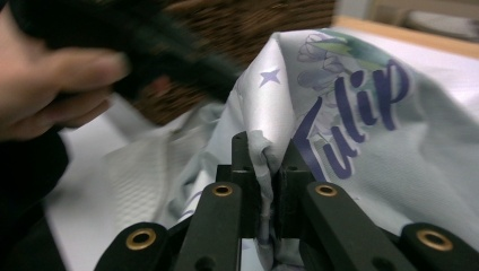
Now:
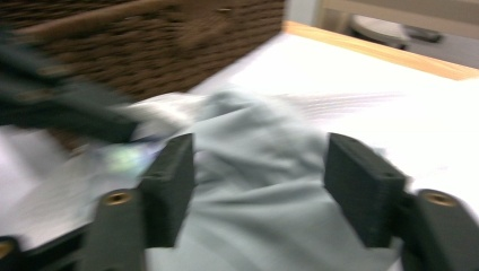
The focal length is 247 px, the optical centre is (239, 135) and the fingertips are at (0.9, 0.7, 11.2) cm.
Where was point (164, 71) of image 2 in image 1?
[228, 56]
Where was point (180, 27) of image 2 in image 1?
[245, 17]
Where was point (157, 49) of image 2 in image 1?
[225, 35]
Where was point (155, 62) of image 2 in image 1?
[221, 47]
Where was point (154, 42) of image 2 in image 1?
[224, 29]
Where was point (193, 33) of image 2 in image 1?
[254, 23]
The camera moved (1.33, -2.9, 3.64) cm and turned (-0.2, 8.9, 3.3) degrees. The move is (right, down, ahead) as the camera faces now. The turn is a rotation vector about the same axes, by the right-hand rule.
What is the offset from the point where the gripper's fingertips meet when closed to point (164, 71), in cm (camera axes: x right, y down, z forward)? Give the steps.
In image 1: (228, 56)
Lens distortion: small
Corrected for the turn = (228, 56) rotated by (0.2, -8.9, -3.3) degrees = (184, 55)
Disparity in x = 184 − 164 = 20 px
Pixels from centre = 184 − 239 = -55 px
Depth = (focal length × move right − pixels from centre × move ahead) ÷ disparity = (247 × 1.33 − (-55) × 3.64) ÷ 20 = (328.51 − (-200.2)) ÷ 20 = 528.71 ÷ 20 = 26.4 cm
Right of the camera = (x − centre x) × depth ÷ focal length = (164 − 239) × 26.4 ÷ 247 = -8.0 cm
Down from the camera = (y − centre y) × depth ÷ focal length = (71 − 135) × 26.4 ÷ 247 = -6.8 cm
Offset = (right, down, depth) − fingertips = (-8.0, -6.8, 26.4) − (0.9, 0.7, 11.2) = (-8.9, -7.5, 15.2) cm
Would closing now pinch that exact spot? no
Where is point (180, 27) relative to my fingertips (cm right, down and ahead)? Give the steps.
In image 1: (245, 17)
Lens distortion: small, but there's too little parallax to triangulate reliably
Depth by eye ≈ 24.6 cm
Right of the camera = (x − centre x) × depth ÷ focal length = (180 − 239) × 24.6 ÷ 247 = -5.9 cm
Down from the camera = (y − centre y) × depth ÷ focal length = (27 − 135) × 24.6 ÷ 247 = -10.8 cm
Offset = (right, down, depth) − fingertips = (-5.9, -10.8, 24.6) − (0.9, 0.7, 11.2) = (-6.8, -11.5, 13.4) cm
Would closing now pinch that exact spot? no
